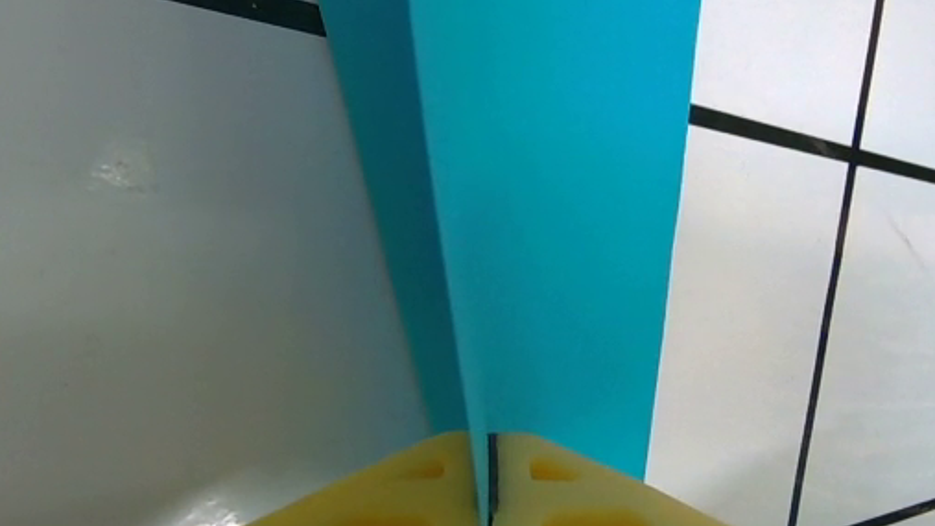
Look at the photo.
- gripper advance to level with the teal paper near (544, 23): 1.9 inches
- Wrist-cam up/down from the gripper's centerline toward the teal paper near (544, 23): Up
